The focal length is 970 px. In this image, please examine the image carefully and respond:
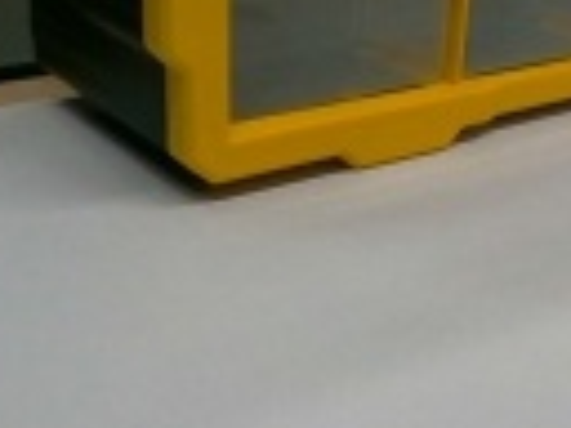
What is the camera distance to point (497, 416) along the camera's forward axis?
24.6 centimetres

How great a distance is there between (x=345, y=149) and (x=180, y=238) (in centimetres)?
8.6

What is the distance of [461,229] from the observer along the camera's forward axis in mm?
347

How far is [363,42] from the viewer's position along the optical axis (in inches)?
15.43

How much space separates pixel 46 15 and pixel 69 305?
185mm

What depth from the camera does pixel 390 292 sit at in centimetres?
30.5

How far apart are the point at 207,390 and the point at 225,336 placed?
0.03m

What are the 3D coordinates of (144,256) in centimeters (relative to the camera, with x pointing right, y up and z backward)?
(-4.6, -1.4, -32.2)

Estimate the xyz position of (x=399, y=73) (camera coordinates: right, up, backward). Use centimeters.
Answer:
(4.8, 5.9, -40.8)

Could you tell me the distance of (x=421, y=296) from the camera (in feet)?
0.99

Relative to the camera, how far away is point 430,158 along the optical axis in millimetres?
410

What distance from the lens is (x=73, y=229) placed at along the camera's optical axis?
0.34m

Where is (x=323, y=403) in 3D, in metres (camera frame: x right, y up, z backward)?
(0.010, -0.049, -0.250)

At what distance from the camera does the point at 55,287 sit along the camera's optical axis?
0.30 m

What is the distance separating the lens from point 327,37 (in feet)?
1.25

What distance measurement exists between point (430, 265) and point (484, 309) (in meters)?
0.03
